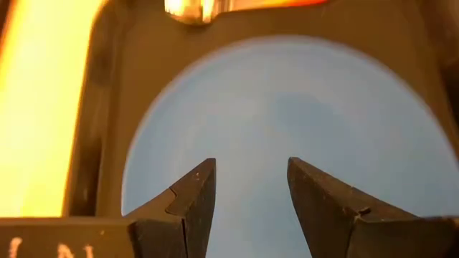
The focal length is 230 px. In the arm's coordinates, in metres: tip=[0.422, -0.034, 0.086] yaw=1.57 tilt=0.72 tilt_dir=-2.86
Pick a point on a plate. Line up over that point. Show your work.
Plate: pixel (287, 96)
Where the gripper would land: (269, 188)
Error right in the image ~ 0.022 m
Error up in the image ~ 0.078 m
Image right, in the arm's axes = (cos(yaw), sin(yaw)) = (cos(1.57), sin(1.57)) = (0.001, 1.000)
Image up, in the arm's axes = (-sin(yaw), cos(yaw)) = (-1.000, 0.001)
Move = error right * image right + error up * image up = 0.022 * (0.001, 1.000) + 0.078 * (-1.000, 0.001) = (-0.078, 0.022) m
Target = tip + move = (0.422, -0.034) + (-0.078, 0.022) = (0.344, -0.012) m
Length of the move = sqrt((-0.078)**2 + 0.022**2) = 0.081 m
Lined up already (within 0.02 m)? 0.081 >= 0.02, so no
